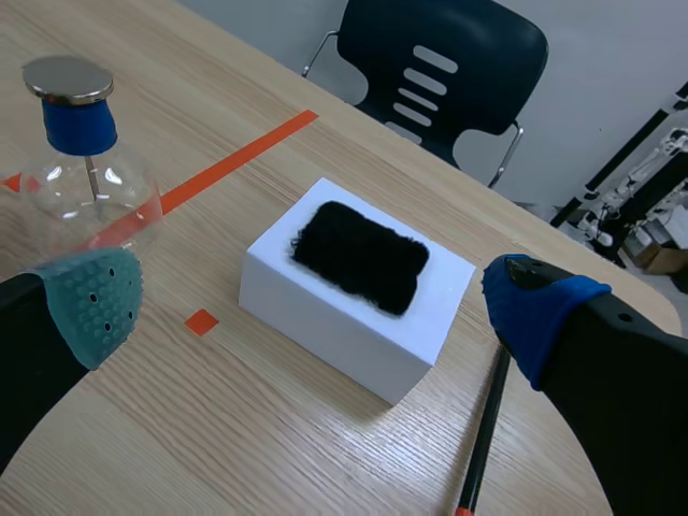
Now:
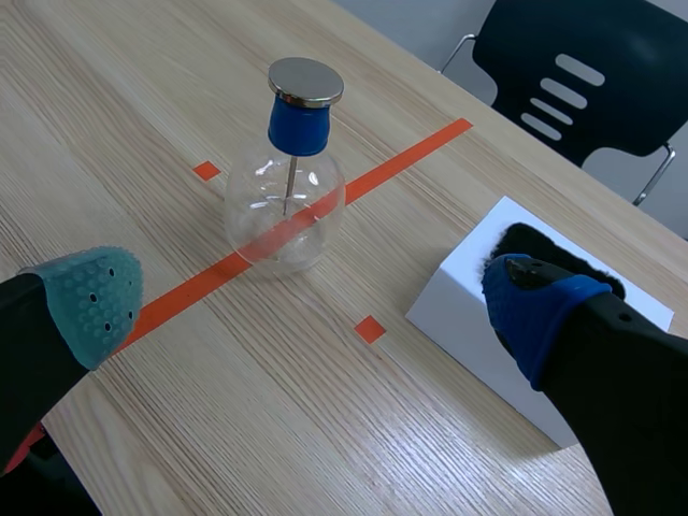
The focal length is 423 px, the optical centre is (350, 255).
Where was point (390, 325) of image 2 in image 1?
[223, 315]
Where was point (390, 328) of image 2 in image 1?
[223, 318]
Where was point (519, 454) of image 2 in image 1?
[353, 418]
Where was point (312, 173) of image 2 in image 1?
[108, 171]
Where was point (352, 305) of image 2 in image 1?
[183, 302]
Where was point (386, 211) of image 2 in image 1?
[224, 205]
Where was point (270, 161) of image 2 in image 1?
[59, 165]
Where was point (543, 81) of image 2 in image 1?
[406, 71]
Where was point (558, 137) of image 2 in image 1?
[429, 123]
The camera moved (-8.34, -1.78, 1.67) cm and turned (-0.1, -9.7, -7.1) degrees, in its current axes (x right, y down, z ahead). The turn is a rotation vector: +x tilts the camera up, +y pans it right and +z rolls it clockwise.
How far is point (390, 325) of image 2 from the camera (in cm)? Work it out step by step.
Match in image 1: (223, 315)
Lens distortion: small
Without the rotation = (223, 315) rotated by (0.1, 9.7, 7.1) degrees = (292, 301)
Parallax in x = 292 − 390 = -98 px
Pixels from centre = 292 − 350 = -58 px
Depth = (focal length × move right − pixels from centre × move ahead) ÷ parallax = (423 × (-8.34) − (-58) × 1.67) ÷ (-98) = (-3527.82 − (-96.86)) ÷ (-98) = -3430.96 ÷ (-98) = 35.0 cm
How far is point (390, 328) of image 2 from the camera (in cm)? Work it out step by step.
Match in image 1: (223, 318)
Lens distortion: small
Without the rotation = (223, 318) rotated by (0.1, 9.7, 7.1) degrees = (291, 304)
Parallax in x = 291 − 390 = -99 px
Pixels from centre = 291 − 350 = -59 px
Depth = (focal length × move right − pixels from centre × move ahead) ÷ parallax = (423 × (-8.34) − (-59) × 1.67) ÷ (-99) = (-3527.82 − (-98.53)) ÷ (-99) = -3429.29 ÷ (-99) = 34.6 cm
